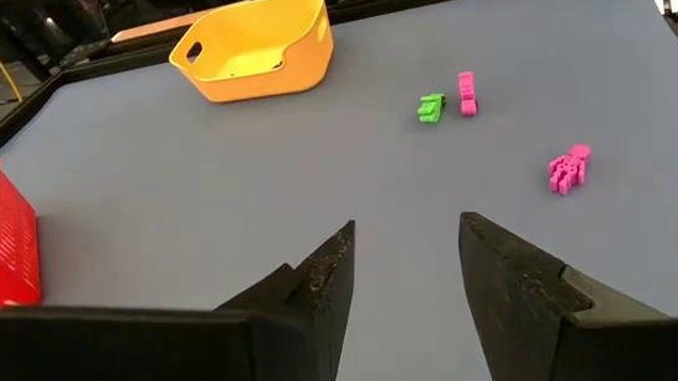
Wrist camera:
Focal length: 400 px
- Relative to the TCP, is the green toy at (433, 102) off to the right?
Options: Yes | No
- Yes
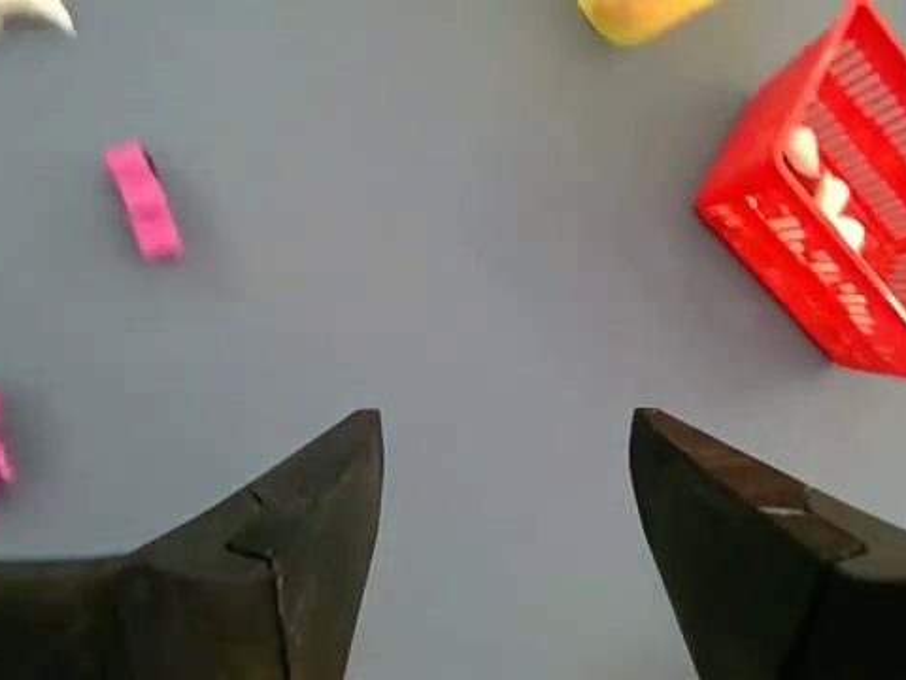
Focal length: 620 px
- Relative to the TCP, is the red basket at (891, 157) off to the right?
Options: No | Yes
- Yes
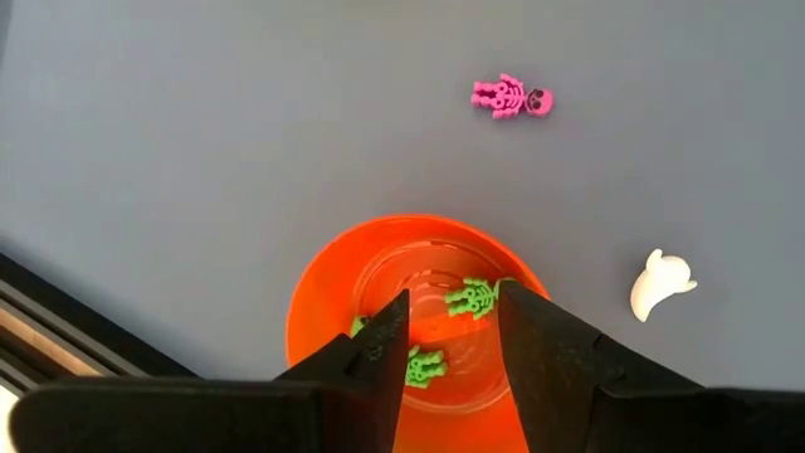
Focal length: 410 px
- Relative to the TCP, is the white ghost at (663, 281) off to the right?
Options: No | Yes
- Yes
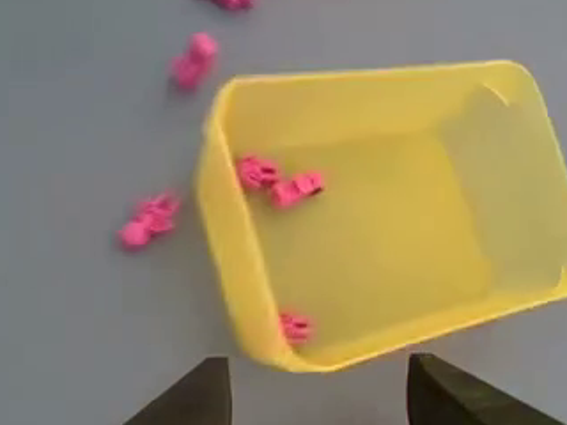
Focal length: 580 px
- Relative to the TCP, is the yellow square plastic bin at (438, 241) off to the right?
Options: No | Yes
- Yes
